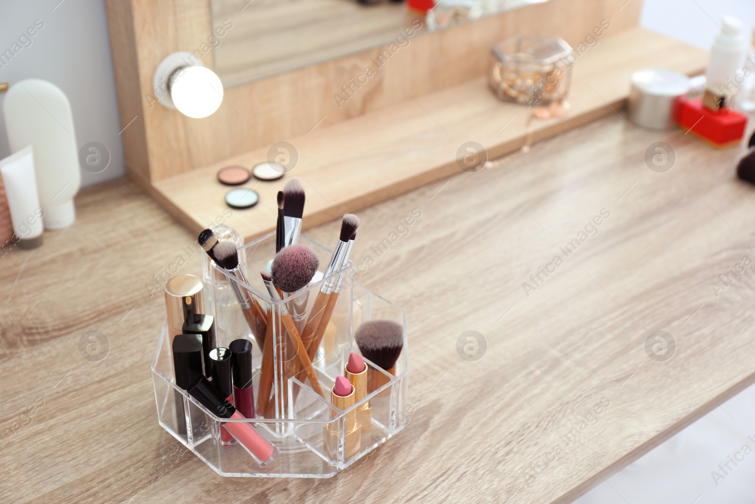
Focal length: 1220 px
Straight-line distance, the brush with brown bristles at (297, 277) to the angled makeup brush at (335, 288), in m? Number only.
0.042
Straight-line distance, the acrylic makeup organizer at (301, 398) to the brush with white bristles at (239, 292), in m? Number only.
0.099
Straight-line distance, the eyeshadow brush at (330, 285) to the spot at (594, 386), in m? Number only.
0.240
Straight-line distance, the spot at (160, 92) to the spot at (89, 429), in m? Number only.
0.360
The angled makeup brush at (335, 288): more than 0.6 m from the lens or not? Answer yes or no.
yes
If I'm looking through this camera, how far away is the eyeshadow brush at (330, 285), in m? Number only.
0.884
